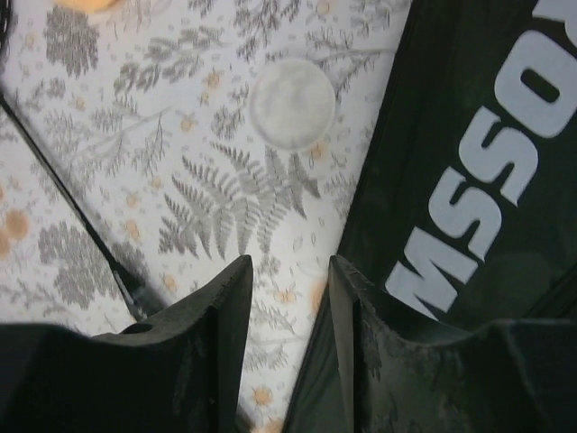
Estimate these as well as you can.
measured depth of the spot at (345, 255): 267 mm
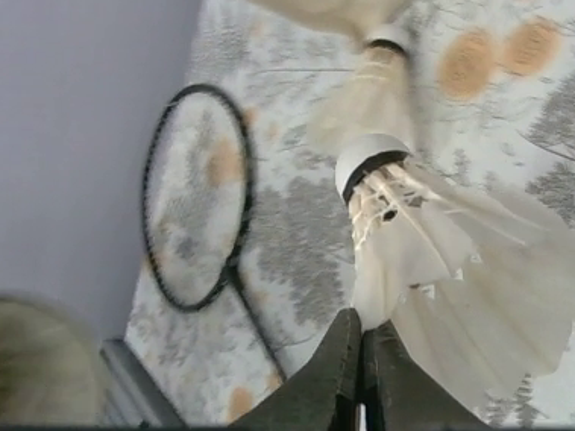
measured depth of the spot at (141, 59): 664 mm
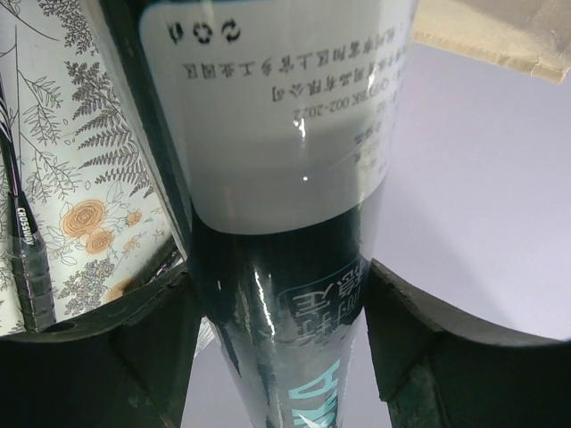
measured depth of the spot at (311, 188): 75 mm
